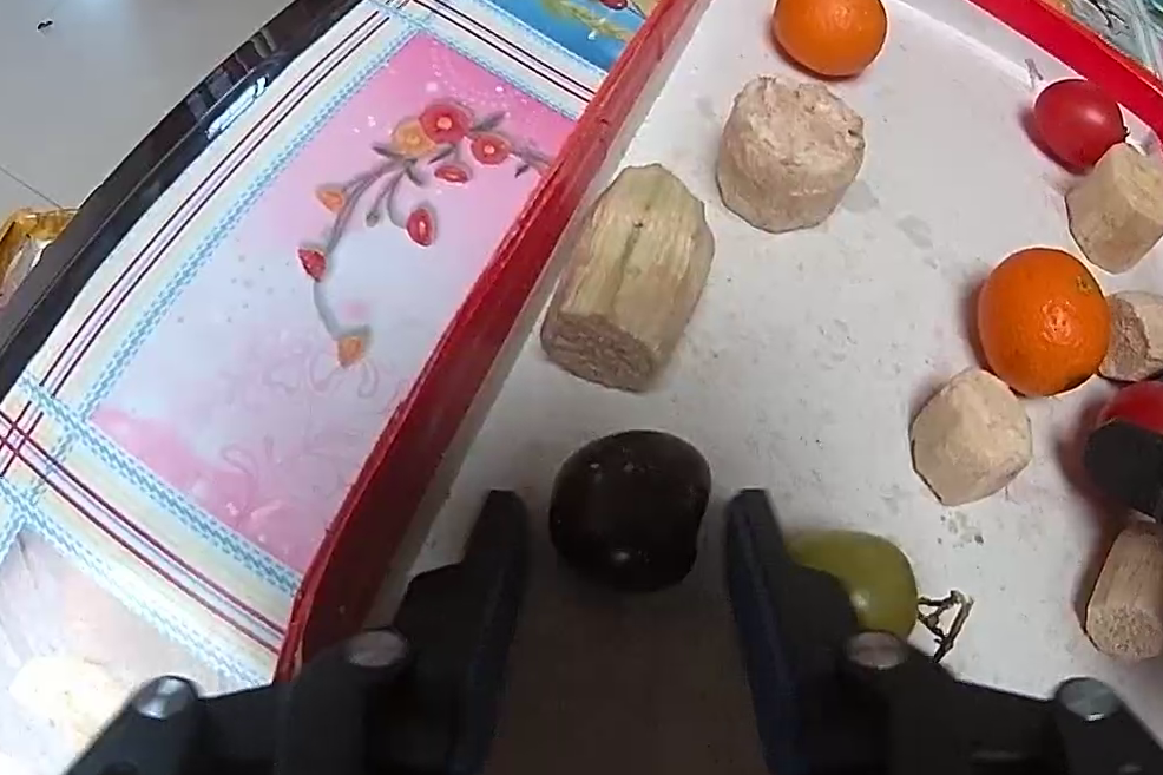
(1) Jaw opening for the dark round fruit located at (629, 504)? Answer in a sentence.
Solution: My estimate is 24 mm.
(2) For this photo, is the smaller orange located at (832, 20) or the larger orange located at (1042, 302) closer to the camera? Answer in a sentence.
Solution: The closer one is the larger orange.
(3) In this picture, how far from the camera is the dark round fruit located at (629, 504)? Tell me briefly.
Solution: Close to 112 mm.
(4) I need the actual distance from the red tomato located at (1075, 116) to the smaller orange located at (832, 20), not the on-screen one. Tell me briefly.
Solution: About 92 mm, straight-line.
(5) how far is it the red-rimmed tray located at (439, 435) to the larger orange located at (1042, 302)
Answer in a sentence.
Solution: My estimate is 132 mm.
(6) Depth estimate for the red tomato located at (1075, 116), please. Tell me briefly.
Solution: 199 mm or so.
